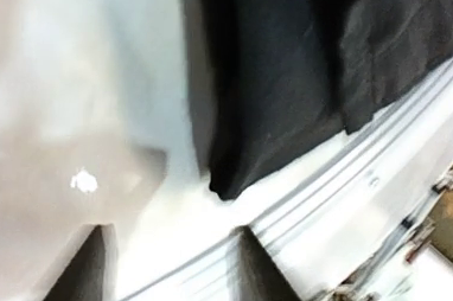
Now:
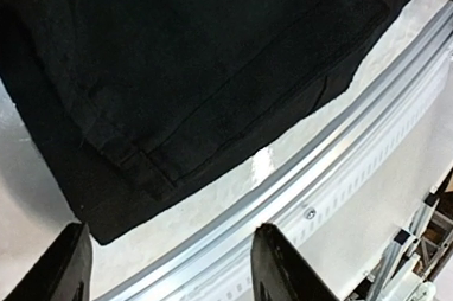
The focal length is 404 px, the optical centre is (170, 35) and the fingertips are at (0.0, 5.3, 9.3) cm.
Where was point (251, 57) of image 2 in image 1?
out of view
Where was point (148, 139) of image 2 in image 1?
[383, 36]
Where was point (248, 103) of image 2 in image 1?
out of view
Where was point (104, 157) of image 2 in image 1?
[340, 54]
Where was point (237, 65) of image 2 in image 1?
out of view
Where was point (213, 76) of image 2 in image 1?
out of view
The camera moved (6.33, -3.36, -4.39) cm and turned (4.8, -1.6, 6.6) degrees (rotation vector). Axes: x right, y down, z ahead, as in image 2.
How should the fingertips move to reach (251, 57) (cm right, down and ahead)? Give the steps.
Same point in image 1: out of view, so can't triangulate
Estimated depth ≈ 13.9 cm
Right of the camera = (x − centre x) × depth ÷ focal length = (251 − 170) × 13.9 ÷ 404 = 2.8 cm
Down from the camera = (y − centre y) × depth ÷ focal length = (57 − 35) × 13.9 ÷ 404 = 0.8 cm
From the fingertips = (right, down, depth) − fingertips = (2.8, 0.8, 13.9) − (0.0, 5.3, 9.3) = (2.8, -4.5, 4.6) cm
Would closing now pinch that exact spot? no
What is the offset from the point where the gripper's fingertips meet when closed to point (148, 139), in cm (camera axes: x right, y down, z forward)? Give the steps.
Same point in image 1: (383, 36)
Lens distortion: large, but it has little effect on this depth
Corrected for the turn = (383, 36) rotated by (-4.8, 1.6, -6.6) degrees = (399, 45)
Parallax in x = 399 − 148 = 251 px
Pixels from centre = 399 − 170 = 229 px
Depth = (focal length × move right − pixels from centre × move ahead) ÷ parallax = (404 × 6.33 − 229 × (-4.39)) ÷ 251 = (2557.32 − (-1005.31)) ÷ 251 = 3562.63 ÷ 251 = 14.2 cm
Right of the camera = (x − centre x) × depth ÷ focal length = (148 − 170) × 14.2 ÷ 404 = -0.8 cm
Down from the camera = (y − centre y) × depth ÷ focal length = (139 − 35) × 14.2 ÷ 404 = 3.7 cm
From the fingertips = (right, down, depth) − fingertips = (-0.8, 3.7, 14.2) − (0.0, 5.3, 9.3) = (-0.8, -1.6, 4.9) cm
Would closing now pinch that exact spot? no
